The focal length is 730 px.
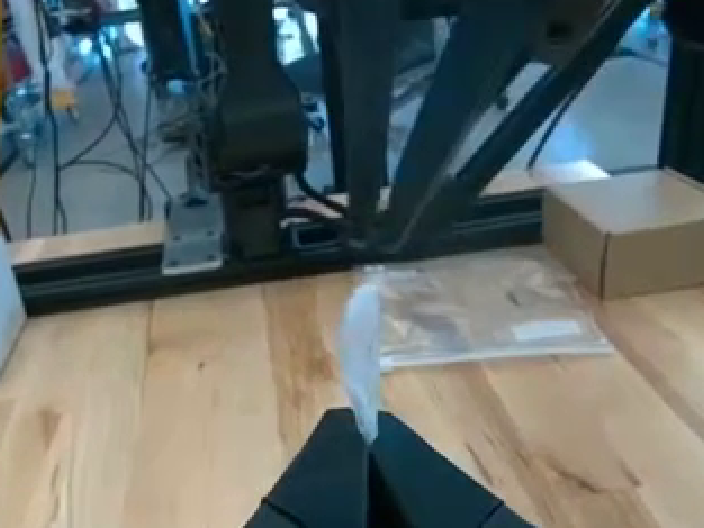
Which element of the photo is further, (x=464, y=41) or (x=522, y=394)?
(x=522, y=394)

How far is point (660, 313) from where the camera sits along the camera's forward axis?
20.26 inches

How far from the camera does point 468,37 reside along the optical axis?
0.532 ft

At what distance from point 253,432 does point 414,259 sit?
243 mm

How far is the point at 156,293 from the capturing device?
592 millimetres

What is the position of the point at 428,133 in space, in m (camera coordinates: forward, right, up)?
(0.162, 0.016, 0.028)

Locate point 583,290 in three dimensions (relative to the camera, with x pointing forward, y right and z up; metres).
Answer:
(0.550, 0.169, -0.021)

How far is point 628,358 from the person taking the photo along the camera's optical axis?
470 millimetres

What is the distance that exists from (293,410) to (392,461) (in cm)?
36.7

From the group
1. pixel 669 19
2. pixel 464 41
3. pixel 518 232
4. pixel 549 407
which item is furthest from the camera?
pixel 518 232

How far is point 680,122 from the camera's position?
617mm

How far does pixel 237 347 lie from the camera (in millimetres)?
514

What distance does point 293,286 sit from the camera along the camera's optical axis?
0.595 meters

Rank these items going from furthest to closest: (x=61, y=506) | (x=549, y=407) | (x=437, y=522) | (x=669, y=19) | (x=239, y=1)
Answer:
(x=239, y=1), (x=549, y=407), (x=61, y=506), (x=669, y=19), (x=437, y=522)

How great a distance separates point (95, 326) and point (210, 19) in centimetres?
24.6

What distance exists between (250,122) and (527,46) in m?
0.379

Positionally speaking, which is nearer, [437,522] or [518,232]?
[437,522]

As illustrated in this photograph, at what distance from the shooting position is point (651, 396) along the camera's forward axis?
0.432 m

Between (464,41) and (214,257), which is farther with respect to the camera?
(214,257)

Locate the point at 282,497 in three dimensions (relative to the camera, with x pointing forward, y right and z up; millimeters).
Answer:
(74, -7, -24)

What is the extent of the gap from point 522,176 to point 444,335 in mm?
282

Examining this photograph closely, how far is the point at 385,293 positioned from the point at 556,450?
0.679 feet

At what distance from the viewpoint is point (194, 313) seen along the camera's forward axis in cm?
56.4
